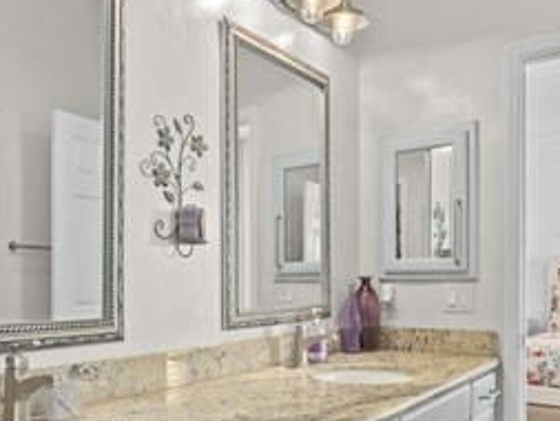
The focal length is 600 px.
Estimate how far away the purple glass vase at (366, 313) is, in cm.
258.6
